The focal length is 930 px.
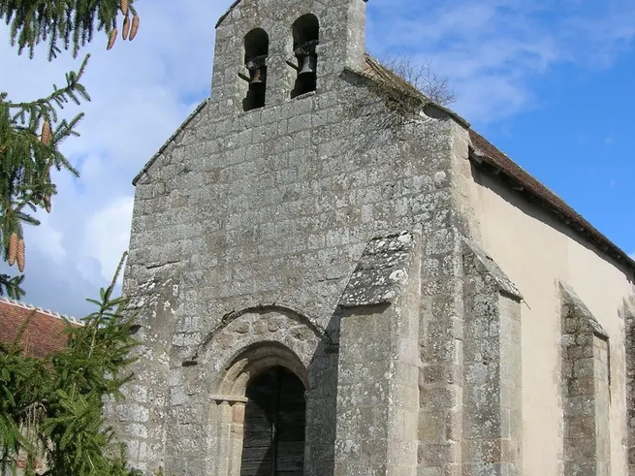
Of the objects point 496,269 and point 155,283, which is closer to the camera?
point 496,269

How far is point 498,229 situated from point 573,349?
275 centimetres

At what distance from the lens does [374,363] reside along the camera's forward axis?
11.5 metres

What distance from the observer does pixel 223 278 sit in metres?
14.2

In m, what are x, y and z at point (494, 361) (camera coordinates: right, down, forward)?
(2.21, 1.53, 11.52)

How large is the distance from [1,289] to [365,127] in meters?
6.43

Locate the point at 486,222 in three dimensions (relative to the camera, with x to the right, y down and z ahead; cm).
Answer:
(240, -22, 1308)

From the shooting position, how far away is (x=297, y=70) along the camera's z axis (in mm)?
14724

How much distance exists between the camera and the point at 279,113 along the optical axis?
564 inches

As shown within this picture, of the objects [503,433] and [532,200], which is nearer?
[503,433]

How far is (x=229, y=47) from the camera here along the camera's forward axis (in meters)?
15.4

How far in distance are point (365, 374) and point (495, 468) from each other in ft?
6.37

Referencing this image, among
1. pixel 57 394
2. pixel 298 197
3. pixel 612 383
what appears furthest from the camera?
pixel 612 383

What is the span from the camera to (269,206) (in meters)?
14.1

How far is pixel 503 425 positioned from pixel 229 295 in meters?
4.78

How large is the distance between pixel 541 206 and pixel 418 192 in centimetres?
341

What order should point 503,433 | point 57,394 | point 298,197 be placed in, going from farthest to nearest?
point 298,197 → point 503,433 → point 57,394

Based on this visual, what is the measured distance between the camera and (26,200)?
24.3 ft

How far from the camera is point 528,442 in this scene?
43.6ft

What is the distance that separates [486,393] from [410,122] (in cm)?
384

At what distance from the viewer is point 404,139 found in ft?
42.0

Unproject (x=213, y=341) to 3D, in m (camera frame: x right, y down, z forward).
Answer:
(-1.54, 1.55, 14.02)

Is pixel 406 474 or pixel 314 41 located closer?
pixel 406 474
